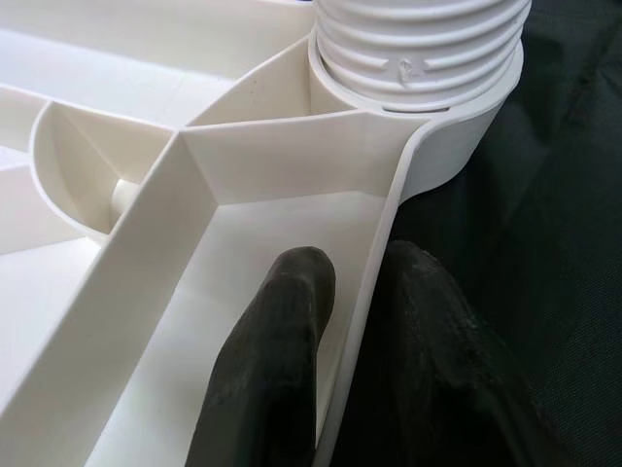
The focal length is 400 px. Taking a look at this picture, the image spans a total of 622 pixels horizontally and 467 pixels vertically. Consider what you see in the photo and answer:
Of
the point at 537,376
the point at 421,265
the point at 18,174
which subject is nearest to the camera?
the point at 421,265

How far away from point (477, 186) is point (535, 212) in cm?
1.9

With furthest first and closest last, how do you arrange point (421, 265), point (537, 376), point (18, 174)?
point (18, 174) → point (537, 376) → point (421, 265)

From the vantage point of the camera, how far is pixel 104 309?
10.0cm

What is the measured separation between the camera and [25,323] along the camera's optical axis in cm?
13.5

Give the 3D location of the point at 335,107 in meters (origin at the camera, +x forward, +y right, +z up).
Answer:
(0.111, 0.006, 0.036)

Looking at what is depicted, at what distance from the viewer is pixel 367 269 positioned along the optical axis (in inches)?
2.81

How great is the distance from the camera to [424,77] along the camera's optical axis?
0.095 metres

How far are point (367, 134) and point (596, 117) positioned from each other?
0.309 ft

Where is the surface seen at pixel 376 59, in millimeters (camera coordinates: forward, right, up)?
(94, 15, 42)

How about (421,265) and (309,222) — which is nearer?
(421,265)

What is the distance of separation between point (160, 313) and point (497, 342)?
100 millimetres

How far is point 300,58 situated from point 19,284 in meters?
0.128

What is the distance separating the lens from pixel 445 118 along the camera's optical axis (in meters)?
0.100

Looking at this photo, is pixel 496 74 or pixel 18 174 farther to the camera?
pixel 18 174

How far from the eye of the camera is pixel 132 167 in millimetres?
146

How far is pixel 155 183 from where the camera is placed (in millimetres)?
109

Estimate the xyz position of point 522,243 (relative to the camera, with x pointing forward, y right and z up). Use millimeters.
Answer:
(119, 63, -3)

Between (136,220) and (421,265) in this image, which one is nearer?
(421,265)

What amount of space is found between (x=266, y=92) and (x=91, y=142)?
0.065 meters

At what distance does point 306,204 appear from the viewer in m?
0.137

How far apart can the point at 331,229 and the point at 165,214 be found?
52mm

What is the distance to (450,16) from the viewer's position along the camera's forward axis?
0.080m
